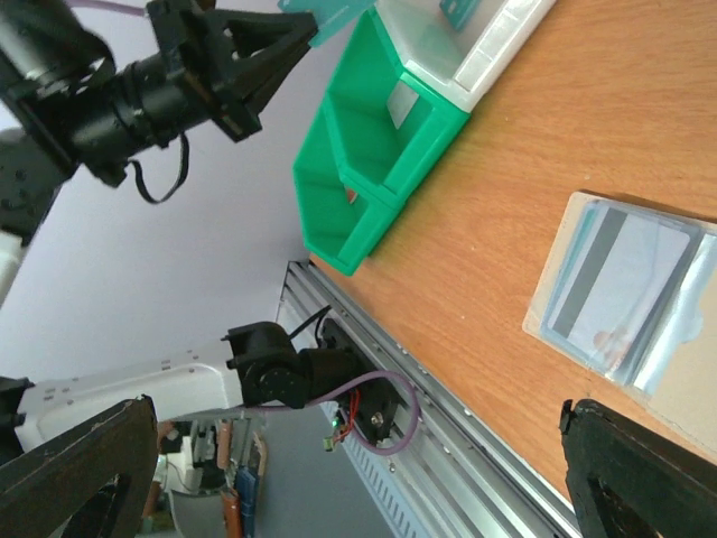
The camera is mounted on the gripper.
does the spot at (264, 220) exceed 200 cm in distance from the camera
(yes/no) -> No.
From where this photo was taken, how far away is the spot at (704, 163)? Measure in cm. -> Approx. 23.2 cm.
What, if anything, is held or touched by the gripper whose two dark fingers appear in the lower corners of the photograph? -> That gripper does not appear to be holding or touching anything.
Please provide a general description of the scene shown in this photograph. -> The photograph shows a wooden work surface bordered by a metal rail, with green open-fronted bins standing near the edge and a flat holder containing cards lying on the wood. Black and white robot arm parts extend into view from the left, and one black gripper is near a translucent teal item at the top. Dark gripper fingers appear in the lower corners, and tools are visible below the surface at the lower left.
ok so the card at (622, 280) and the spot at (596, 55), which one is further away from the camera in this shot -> The spot at (596, 55).
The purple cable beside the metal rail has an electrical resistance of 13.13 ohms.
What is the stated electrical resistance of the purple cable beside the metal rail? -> 13.13 ohms
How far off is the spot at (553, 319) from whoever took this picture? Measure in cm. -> Approx. 29.1 cm.
